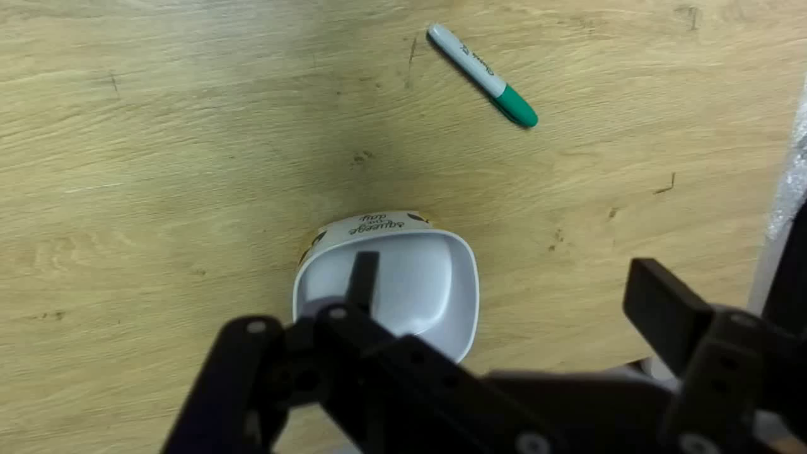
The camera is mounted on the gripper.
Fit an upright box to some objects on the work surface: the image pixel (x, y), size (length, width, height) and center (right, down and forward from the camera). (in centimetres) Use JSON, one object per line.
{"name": "green marker", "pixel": [505, 98], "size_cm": [13.8, 2.0, 2.0], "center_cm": [7.4, -13.3, 41.9]}

